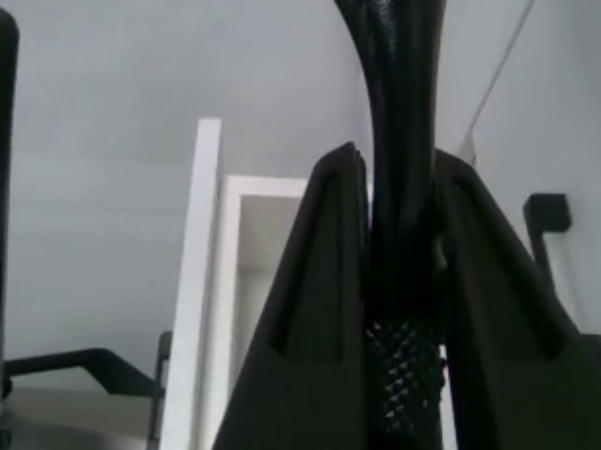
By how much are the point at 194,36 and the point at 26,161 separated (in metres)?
0.410

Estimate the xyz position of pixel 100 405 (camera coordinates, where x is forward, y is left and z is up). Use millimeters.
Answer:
(726, 215, -196)

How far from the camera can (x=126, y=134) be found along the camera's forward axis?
3.956 feet

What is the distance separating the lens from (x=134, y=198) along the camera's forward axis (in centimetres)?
113.7

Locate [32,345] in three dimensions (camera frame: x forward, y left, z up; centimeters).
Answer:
(101.4, 40.3, -18.1)

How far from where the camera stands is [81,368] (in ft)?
2.621

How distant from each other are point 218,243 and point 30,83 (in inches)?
38.09

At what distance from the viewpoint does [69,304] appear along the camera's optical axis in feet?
3.430

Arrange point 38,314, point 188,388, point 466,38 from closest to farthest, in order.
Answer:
point 188,388 → point 466,38 → point 38,314

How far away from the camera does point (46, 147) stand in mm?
1205

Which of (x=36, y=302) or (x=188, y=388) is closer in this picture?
(x=188, y=388)

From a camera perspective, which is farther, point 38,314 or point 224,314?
point 38,314

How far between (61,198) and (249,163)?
1.083 feet

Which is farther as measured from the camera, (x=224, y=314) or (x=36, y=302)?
(x=36, y=302)

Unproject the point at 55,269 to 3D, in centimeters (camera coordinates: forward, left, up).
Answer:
(107.9, 39.5, -7.0)

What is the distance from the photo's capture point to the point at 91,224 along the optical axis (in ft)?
3.669

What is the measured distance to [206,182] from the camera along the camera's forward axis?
19.33 inches

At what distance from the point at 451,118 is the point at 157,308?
62.1 centimetres

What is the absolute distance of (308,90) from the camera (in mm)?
1221

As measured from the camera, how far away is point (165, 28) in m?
1.337

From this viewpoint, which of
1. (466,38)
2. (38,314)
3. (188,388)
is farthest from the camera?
(38,314)

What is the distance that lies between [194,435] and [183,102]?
0.928m

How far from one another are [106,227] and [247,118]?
0.319 metres
